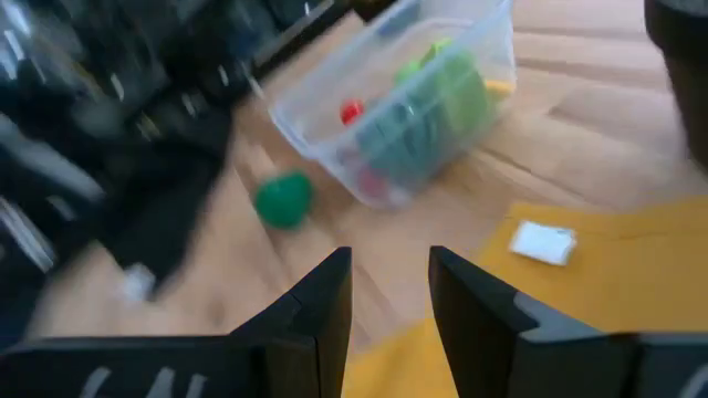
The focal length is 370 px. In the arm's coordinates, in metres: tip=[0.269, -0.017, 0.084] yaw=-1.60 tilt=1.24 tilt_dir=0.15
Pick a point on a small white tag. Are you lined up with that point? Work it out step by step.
Small white tag: at (542, 242)
Going straight down, the gripper lands at: (479, 384)
Offset right in the picture ≈ 0.049 m
Offset up in the picture ≈ 0.052 m
Picture right, in the arm's axes = (cos(yaw), sin(yaw)) = (cos(-1.60), sin(-1.60)) = (-0.029, -1.000)
Picture up, in the arm's axes = (-sin(yaw), cos(yaw)) = (1.000, -0.029)
Move = offset right · picture right + offset up · picture up = 0.049 · (-0.029, -1.000) + 0.052 · (1.000, -0.029) = (0.051, -0.051) m
Goal = tip + move = (0.269, -0.017) + (0.051, -0.051) = (0.320, -0.068) m
Distance to move = √(0.051² + (-0.051)²) = 0.072 m
Lined up (within 0.02 m)? 0.072 ≥ 0.02, so no
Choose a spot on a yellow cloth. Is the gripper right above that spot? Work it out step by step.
Yellow cloth: at (631, 283)
Going straight down, the gripper lands at: (479, 384)
Offset right in the picture ≈ 0.077 m
Offset up in the picture ≈ 0.027 m
Picture right, in the arm's axes = (cos(yaw), sin(yaw)) = (cos(-1.60), sin(-1.60)) = (-0.029, -1.000)
Picture up, in the arm's axes = (-sin(yaw), cos(yaw)) = (1.000, -0.029)
Move = offset right · picture right + offset up · picture up = 0.077 · (-0.029, -1.000) + 0.027 · (1.000, -0.029) = (0.025, -0.078) m
Goal = tip + move = (0.269, -0.017) + (0.025, -0.078) = (0.294, -0.095) m
Distance to move = √(0.025² + (-0.078)²) = 0.082 m
Lined up (within 0.02 m)? 0.082 ≥ 0.02, so no
